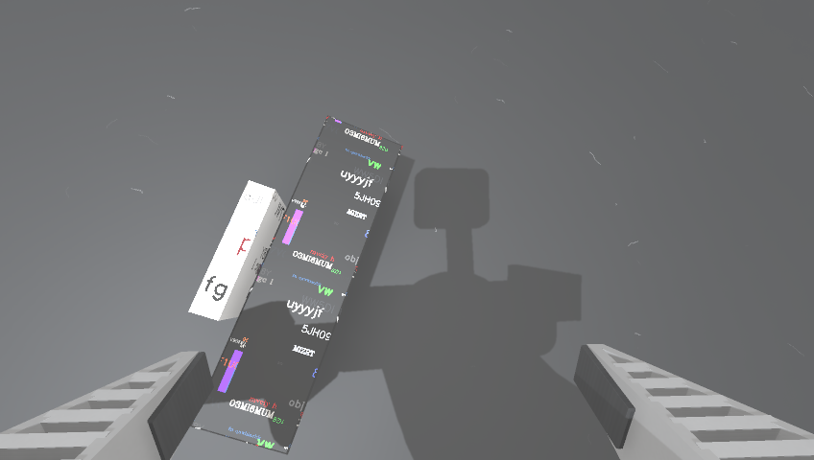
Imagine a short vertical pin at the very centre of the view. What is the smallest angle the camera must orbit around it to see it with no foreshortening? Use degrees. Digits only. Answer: 75
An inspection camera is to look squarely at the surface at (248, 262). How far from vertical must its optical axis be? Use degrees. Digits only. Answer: 89
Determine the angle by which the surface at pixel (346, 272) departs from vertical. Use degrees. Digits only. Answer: 90
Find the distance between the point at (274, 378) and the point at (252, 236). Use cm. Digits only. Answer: 5.6
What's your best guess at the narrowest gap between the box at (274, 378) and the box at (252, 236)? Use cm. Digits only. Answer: 0.5
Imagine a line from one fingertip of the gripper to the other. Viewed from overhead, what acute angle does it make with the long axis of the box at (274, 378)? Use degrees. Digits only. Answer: 70
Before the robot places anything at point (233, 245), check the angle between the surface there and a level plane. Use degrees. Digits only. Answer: 0
